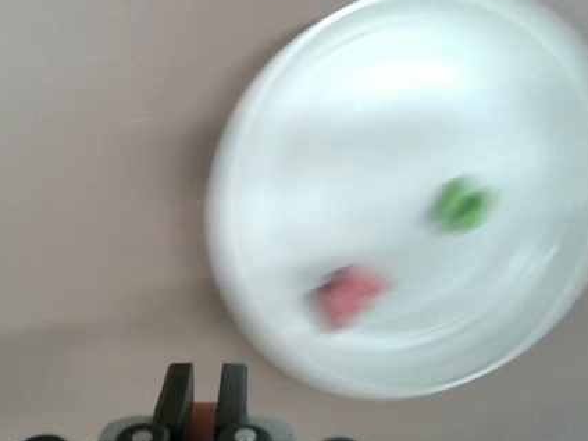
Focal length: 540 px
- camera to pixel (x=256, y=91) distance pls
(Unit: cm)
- 23.0 cm
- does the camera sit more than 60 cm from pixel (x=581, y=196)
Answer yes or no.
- No
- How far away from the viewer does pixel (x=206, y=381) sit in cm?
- 28.6 cm
